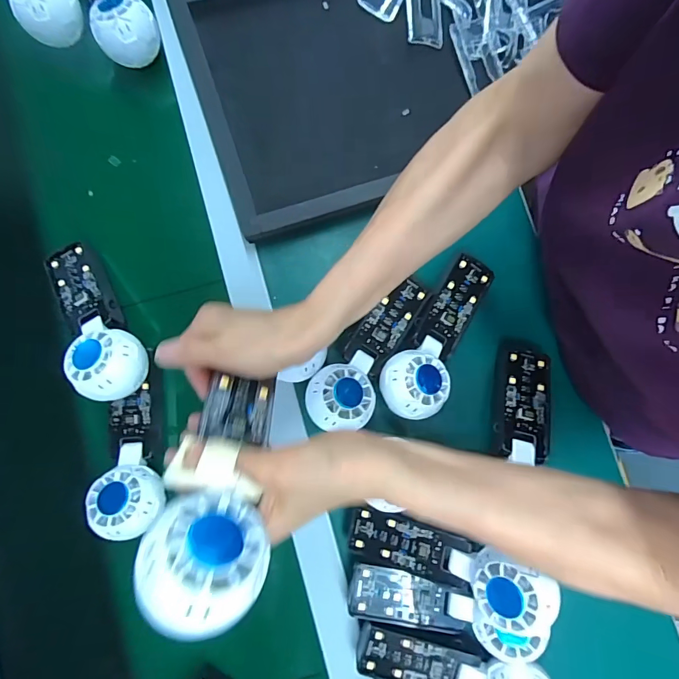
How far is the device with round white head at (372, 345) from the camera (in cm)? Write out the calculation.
Edge pixels: (408, 279), (338, 430)
Actual size ≈ 15.7 cm
Size in pixels = √((408 − 338)² + (430 − 279)²) = 166 px
Focal length ≈ 410 px
Distance from the camera = focal length × actual size ÷ size in pixels = 410 × 15.7 ÷ 166 = 38.8 cm
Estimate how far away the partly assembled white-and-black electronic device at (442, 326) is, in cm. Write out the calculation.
Edge pixels: (492, 272), (394, 415)
Actual size ≈ 16.4 cm
Size in pixels = √((492 − 394)² + (415 − 272)²) = 173 px
Distance from the camera = focal length × actual size ÷ size in pixels = 410 × 16.4 ÷ 173 = 38.9 cm
